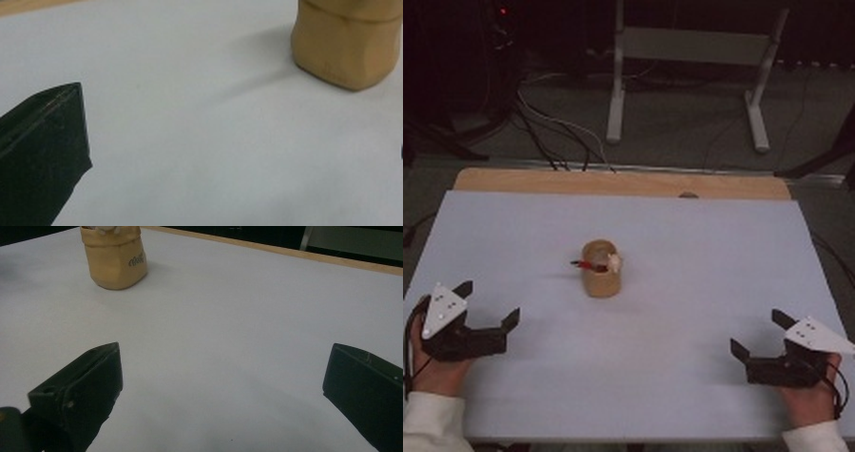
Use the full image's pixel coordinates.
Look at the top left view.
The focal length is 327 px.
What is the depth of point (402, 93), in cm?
24.9
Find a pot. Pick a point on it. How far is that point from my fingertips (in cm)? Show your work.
Where the fingertips would meet: pixel (241, 105), depth ≈ 11.4 cm
Pot: pixel (349, 29), depth ≈ 22.2 cm
Ahead = object depth - fingertip depth = 22.2 - 11.4 = 10.8 cm
Right of the fingertips ≈ 8.3 cm
Down from the fingertips ≈ -4.5 cm
Total distance = sqrt(ahead^2 + right^2 + down^2) = sqrt(10.8^2 + 8.3^2 + (-4.5)^2) = 14.3 cm
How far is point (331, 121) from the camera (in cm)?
22.6
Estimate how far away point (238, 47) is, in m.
0.298
